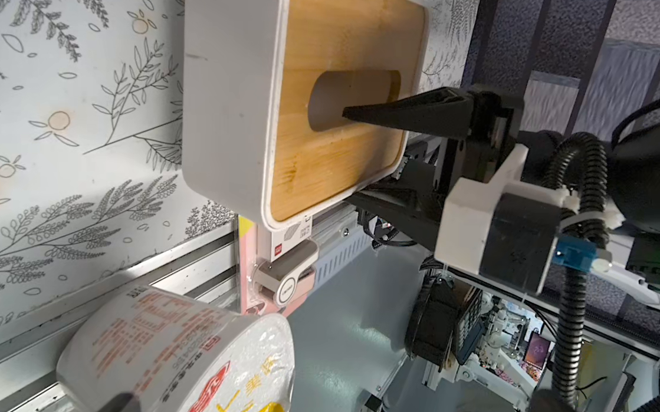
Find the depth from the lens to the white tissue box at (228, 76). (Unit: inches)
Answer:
Looks like 6.9 in.
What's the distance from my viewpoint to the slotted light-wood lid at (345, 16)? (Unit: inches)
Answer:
It's 7.7 in away.
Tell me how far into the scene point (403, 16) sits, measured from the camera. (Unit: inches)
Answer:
Estimated at 9.9 in.
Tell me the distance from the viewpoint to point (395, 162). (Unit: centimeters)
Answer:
Depth: 30.9 cm.
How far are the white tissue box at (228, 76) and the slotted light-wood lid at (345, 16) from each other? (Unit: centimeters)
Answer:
They're about 6.7 cm apart.
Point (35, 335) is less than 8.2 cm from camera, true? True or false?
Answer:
false
